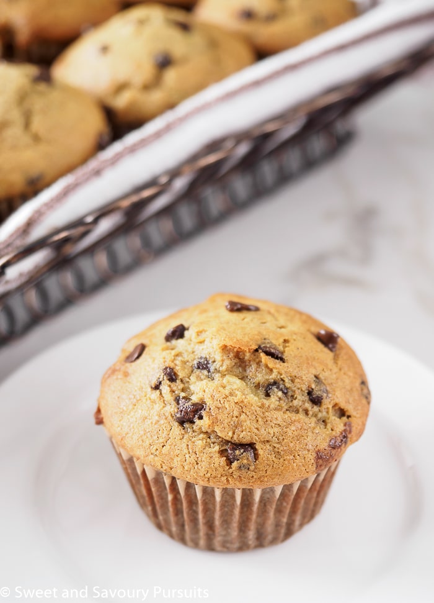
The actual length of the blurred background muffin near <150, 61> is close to 2.9 in.
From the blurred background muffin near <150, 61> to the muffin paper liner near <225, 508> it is 6.9 in.
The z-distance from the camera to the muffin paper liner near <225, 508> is 11.4 in.
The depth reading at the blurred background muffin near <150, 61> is 15.1 in.
